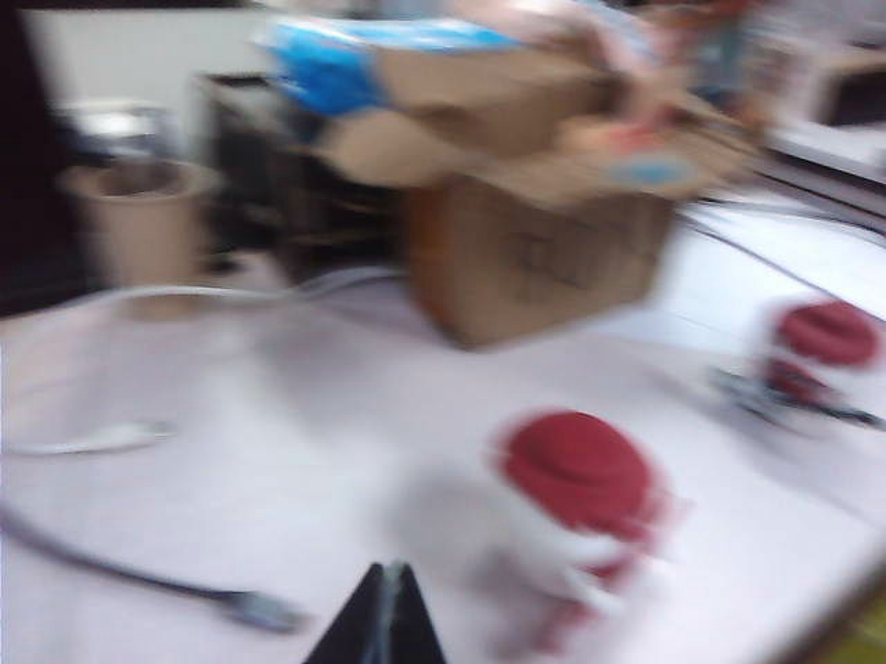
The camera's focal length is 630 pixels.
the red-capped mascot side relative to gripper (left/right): Right.
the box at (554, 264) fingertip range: 13.5 inches.
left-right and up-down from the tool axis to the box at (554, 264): 2.8 inches right and 3.3 inches down.
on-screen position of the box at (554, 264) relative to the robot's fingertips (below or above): Above.
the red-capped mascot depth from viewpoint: 9.2 inches.
